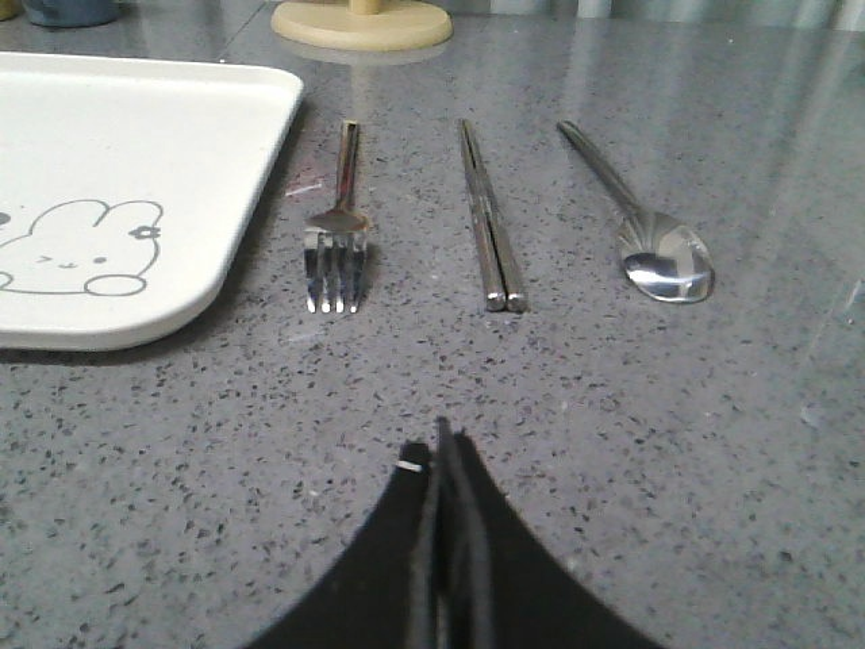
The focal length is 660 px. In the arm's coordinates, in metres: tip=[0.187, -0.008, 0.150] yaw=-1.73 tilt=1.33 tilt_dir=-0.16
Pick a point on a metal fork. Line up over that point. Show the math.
Metal fork: at (338, 231)
Going straight down, the gripper lands at: (444, 633)
Offset right in the picture: about -0.036 m
Offset up in the picture: about 0.138 m
Picture right, in the arm's axes = (cos(yaw), sin(yaw)) = (cos(-1.73), sin(-1.73)) = (-0.159, -0.987)
Picture up, in the arm's axes = (-sin(yaw), cos(yaw)) = (0.987, -0.159)
Move = offset right * picture right + offset up * picture up = -0.036 * (-0.159, -0.987) + 0.138 * (0.987, -0.159) = (0.142, 0.014) m
Target = tip + move = (0.187, -0.008) + (0.142, 0.014) = (0.329, 0.006) m
Distance to move = sqrt(0.142^2 + 0.014^2) = 0.143 m
Lined up before the move (within 0.02 m)? 0.143 >= 0.02, so no
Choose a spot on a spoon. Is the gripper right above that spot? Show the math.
Spoon: at (641, 223)
Going straight down, the gripper lands at: (444, 633)
Offset right in the picture: about 0.090 m
Offset up in the picture: about 0.186 m
Picture right, in the arm's axes = (cos(yaw), sin(yaw)) = (cos(-1.73), sin(-1.73)) = (-0.159, -0.987)
Picture up, in the arm's axes = (-sin(yaw), cos(yaw)) = (0.987, -0.159)
Move = offset right * picture right + offset up * picture up = 0.090 * (-0.159, -0.987) + 0.186 * (0.987, -0.159) = (0.169, -0.118) m
Target = tip + move = (0.187, -0.008) + (0.169, -0.118) = (0.356, -0.126) m
Distance to move = sqrt(0.169^2 + (-0.118)^2) = 0.206 m
Lined up (within 0.02 m)? 0.206 >= 0.02, so no
